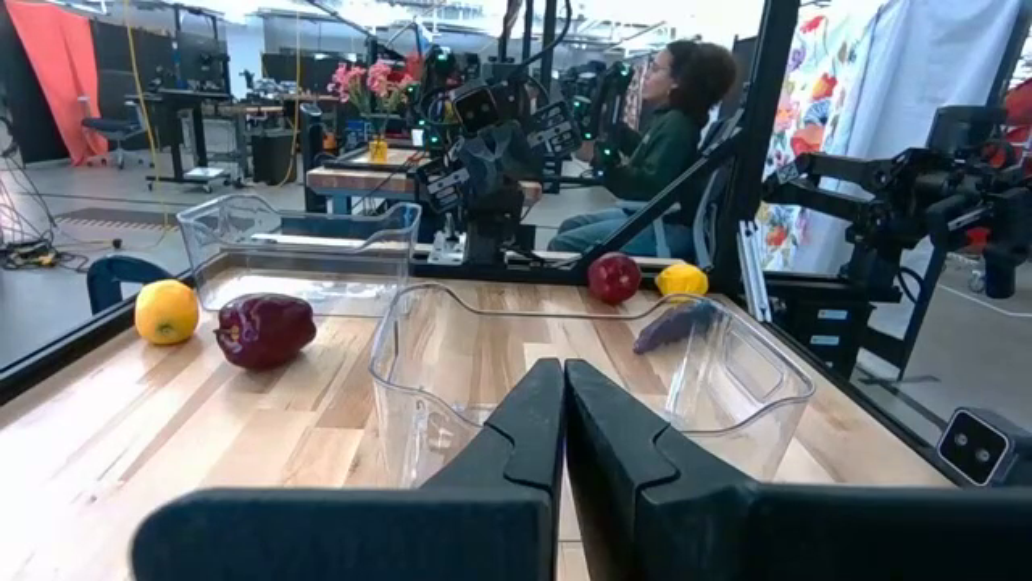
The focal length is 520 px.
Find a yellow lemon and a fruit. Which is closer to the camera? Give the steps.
Yellow lemon: pixel (682, 280), depth ~ 73.6 cm
Fruit: pixel (166, 317), depth ~ 49.3 cm
Depths: 49.3 < 73.6
Answer: fruit
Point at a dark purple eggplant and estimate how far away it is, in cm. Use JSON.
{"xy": [686, 320], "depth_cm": 61.5}
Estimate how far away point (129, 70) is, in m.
4.777
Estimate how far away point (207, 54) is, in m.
4.649
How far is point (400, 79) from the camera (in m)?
2.001
